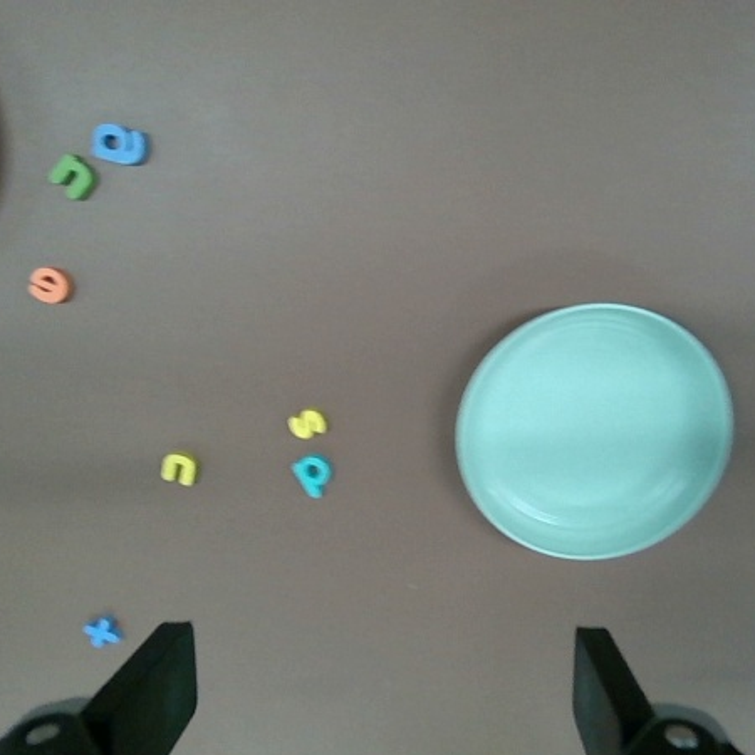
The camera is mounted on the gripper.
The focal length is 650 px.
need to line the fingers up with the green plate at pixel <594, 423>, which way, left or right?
With the gripper as reference, the green plate at pixel <594, 423> sits to the right.
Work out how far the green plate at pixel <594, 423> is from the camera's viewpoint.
Seen from the camera, the green plate at pixel <594, 423> lies at a depth of 49.4 cm.
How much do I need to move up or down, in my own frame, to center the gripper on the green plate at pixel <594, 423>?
In the eye-in-hand camera, the up/down gap between the gripper's aim and the green plate at pixel <594, 423> is 0.7 cm up.
